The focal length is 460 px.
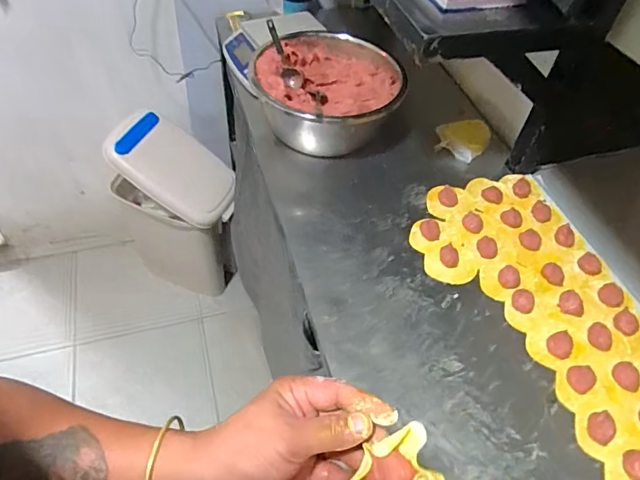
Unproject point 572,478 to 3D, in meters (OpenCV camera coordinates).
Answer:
(0.299, 0.283, 0.551)

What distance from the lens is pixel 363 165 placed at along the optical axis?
887mm

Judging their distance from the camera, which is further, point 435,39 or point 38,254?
point 38,254

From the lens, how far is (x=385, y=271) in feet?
2.38

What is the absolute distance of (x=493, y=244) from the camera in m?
0.76

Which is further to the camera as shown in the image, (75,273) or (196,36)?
(75,273)

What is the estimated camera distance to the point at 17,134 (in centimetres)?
137.2

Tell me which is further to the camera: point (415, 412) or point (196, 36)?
point (196, 36)

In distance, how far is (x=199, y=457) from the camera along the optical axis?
329mm

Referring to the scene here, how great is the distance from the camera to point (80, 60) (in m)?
1.22

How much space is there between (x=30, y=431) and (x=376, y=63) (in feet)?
2.72

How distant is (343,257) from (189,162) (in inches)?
27.65

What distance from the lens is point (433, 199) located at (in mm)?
824

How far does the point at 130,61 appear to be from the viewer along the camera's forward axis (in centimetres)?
119.0

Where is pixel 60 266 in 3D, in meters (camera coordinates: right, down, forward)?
(-0.907, 0.093, 1.621)

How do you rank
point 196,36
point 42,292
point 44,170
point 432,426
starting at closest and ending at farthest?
point 432,426 < point 196,36 < point 44,170 < point 42,292

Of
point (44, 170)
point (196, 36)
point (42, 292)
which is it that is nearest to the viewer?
point (196, 36)

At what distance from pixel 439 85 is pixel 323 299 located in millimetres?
618

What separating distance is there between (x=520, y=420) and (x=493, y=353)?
9.2cm

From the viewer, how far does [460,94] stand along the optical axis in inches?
42.29

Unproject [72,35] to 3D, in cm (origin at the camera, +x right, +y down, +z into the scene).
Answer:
(-62.3, -51.5, 117.2)

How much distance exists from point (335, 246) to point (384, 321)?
0.477 feet

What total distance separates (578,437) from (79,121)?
4.587ft
